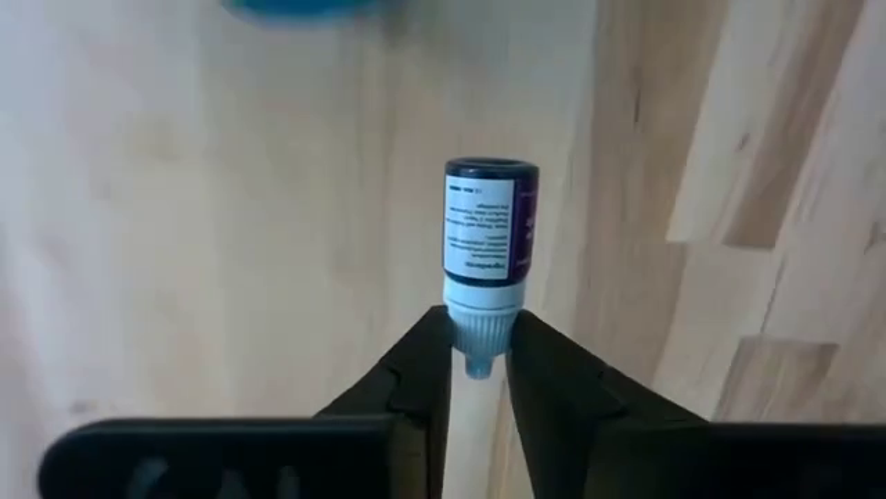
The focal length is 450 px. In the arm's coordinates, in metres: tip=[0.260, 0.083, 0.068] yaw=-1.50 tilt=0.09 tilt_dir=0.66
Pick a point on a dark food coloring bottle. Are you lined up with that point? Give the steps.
Dark food coloring bottle: pixel (487, 237)
Spot straight below the gripper: (487, 331)
Error right in the picture: about -0.001 m
Error up in the picture: about 0.028 m
Picture right, in the arm's axes = (cos(yaw), sin(yaw)) = (cos(-1.50), sin(-1.50)) = (0.071, -0.997)
Picture up, in the arm's axes = (-sin(yaw), cos(yaw)) = (0.997, 0.071)
Move = error right * picture right + error up * picture up = -0.001 * (0.071, -0.997) + 0.028 * (0.997, 0.071) = (0.028, 0.003) m
New position = tip + move = (0.260, 0.083) + (0.028, 0.003) = (0.288, 0.086) m
Distance to move = sqrt(0.028^2 + 0.003^2) = 0.028 m
Lined up (within 0.02 m)? 0.028 >= 0.02, so no
